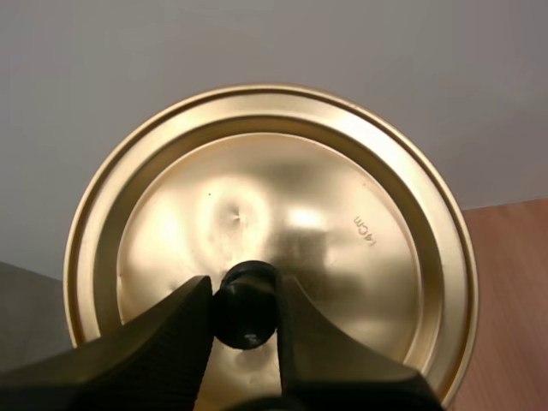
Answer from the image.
Question: how far away is the spot at x=456, y=105 from the camera in this shot
Answer: Around 13.3 in.

Question: What's the spatial distance between the spot at x=502, y=50 and the spot at x=326, y=59?
Answer: Looks like 6.2 in.

Question: Is the spot at x=64, y=150 or the spot at x=326, y=59 the nearer one?
Answer: The spot at x=326, y=59 is closest.

Question: For this image, is the spot at x=502, y=50 less than 5.6 in away from the camera?
Answer: no

Question: Distance from the spot at x=13, y=237 to the spot at x=456, y=105?
Answer: It's about 23.5 in.

